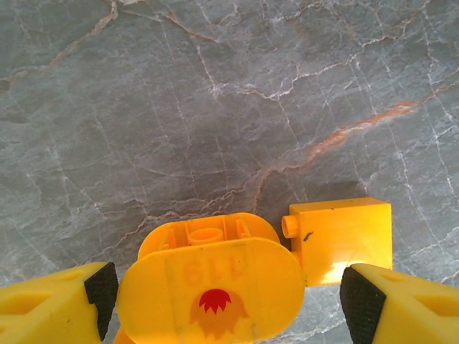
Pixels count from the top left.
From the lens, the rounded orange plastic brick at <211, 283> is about 89 mm away.
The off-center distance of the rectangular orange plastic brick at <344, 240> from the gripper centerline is 46 mm right.
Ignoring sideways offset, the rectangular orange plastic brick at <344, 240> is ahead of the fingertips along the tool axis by 21 mm.
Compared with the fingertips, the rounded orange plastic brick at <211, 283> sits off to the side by 6 mm left.
